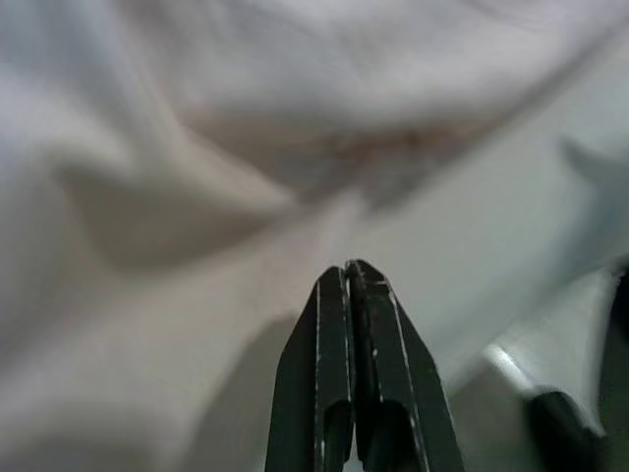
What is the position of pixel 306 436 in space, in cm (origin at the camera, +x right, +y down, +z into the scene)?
(-0.1, 3.2, 6.2)

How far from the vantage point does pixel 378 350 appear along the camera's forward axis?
70mm

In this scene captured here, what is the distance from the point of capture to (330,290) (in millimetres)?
86

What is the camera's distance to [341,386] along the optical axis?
0.066 m

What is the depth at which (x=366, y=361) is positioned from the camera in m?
0.072

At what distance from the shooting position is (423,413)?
6.3 centimetres

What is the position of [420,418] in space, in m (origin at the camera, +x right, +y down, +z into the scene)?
(0.017, 0.030, 0.062)

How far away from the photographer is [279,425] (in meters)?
0.064

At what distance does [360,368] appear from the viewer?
2.95 inches

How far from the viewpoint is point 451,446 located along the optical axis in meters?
0.061

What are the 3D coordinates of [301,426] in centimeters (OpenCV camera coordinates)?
(-0.2, 3.1, 6.3)

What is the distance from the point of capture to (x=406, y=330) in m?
0.075
